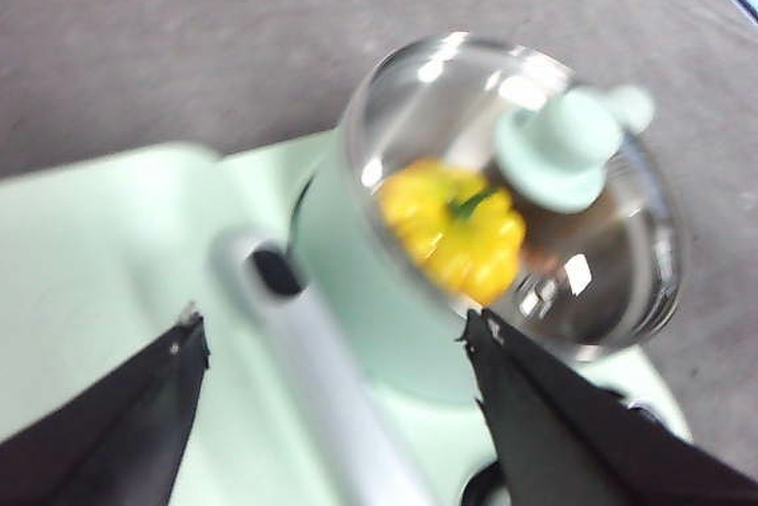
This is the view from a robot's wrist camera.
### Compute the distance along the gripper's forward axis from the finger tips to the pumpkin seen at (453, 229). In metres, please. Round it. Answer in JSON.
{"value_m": 0.15}

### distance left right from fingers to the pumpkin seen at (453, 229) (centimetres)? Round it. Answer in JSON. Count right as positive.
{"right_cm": 5}

